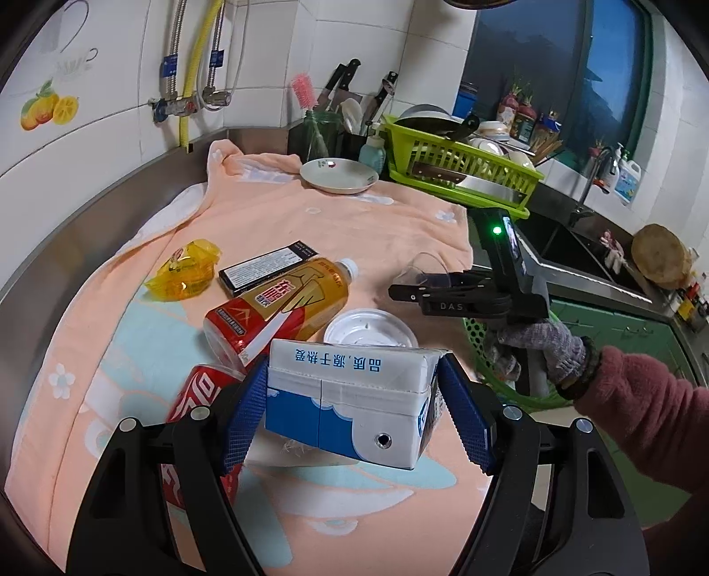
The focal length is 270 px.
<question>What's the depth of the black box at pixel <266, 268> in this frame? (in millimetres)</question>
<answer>Estimated at 327 mm.</answer>
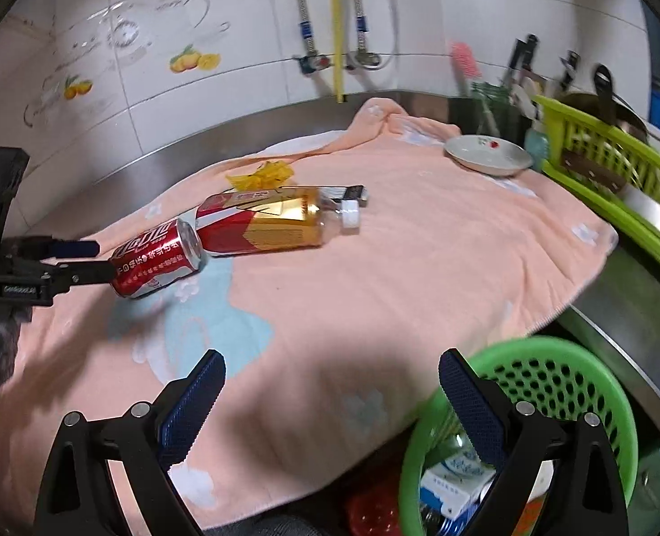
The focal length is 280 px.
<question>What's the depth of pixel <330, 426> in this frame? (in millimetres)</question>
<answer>Estimated at 168 mm.</answer>
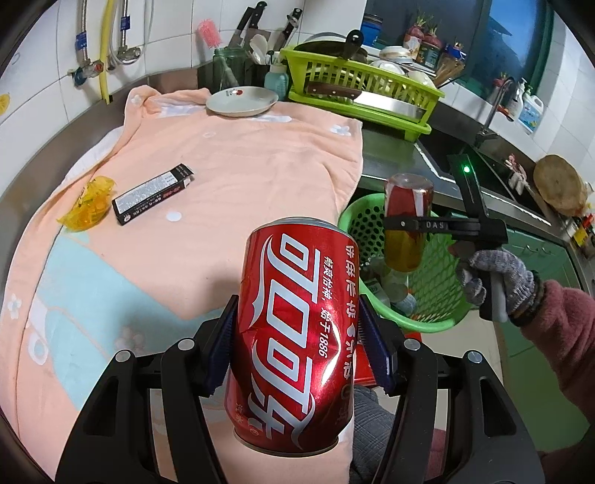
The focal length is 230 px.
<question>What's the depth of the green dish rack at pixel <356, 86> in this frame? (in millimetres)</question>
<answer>Estimated at 446 mm.</answer>
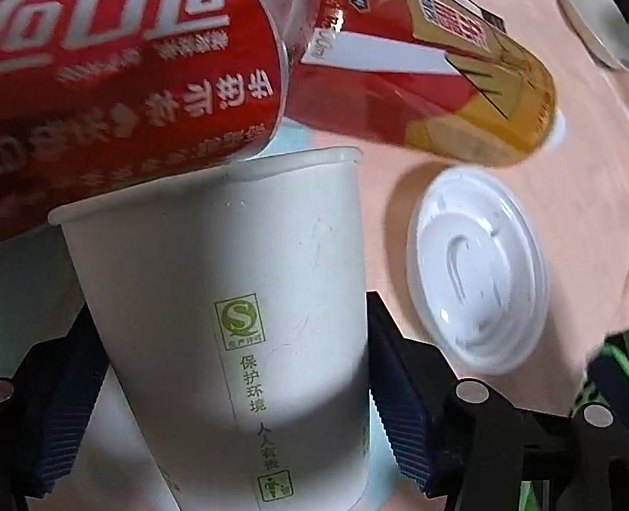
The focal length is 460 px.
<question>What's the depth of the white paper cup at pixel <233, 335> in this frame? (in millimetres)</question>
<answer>Estimated at 77 mm.</answer>
